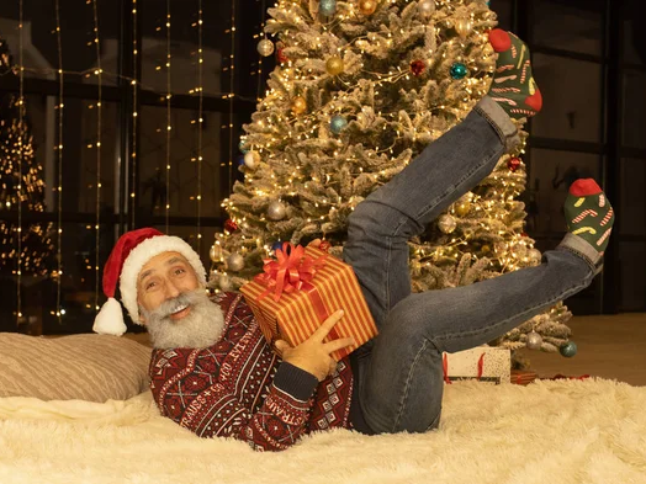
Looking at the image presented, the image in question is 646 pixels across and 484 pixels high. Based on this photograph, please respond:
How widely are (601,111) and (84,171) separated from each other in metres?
4.63

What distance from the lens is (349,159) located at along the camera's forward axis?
3.33m

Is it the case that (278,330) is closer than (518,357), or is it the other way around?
(278,330)

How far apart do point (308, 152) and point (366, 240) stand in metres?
1.62

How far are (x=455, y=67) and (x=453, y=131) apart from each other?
161 centimetres

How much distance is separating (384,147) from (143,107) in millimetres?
2743

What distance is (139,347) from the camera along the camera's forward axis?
2.57 meters

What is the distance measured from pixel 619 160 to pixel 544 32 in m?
1.34

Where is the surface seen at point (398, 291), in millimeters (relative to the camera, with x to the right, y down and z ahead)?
(179, 116, 1976)

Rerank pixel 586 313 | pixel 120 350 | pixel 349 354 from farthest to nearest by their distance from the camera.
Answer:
1. pixel 586 313
2. pixel 120 350
3. pixel 349 354

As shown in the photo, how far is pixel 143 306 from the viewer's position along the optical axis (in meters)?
2.08

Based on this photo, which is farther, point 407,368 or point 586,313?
point 586,313

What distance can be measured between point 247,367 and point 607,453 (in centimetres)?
81

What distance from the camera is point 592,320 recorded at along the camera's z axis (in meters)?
6.84

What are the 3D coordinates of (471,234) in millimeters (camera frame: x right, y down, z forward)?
(622, -31, 3499)

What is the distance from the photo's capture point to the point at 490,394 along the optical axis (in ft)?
8.23

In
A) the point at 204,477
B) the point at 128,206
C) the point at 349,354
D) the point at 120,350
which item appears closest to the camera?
the point at 204,477

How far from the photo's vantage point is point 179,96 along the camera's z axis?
19.0 feet

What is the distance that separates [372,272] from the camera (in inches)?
76.2

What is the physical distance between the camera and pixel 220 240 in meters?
3.75

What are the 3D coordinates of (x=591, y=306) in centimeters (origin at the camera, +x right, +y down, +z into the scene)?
(239, 57, 744)

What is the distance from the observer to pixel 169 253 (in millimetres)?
2147
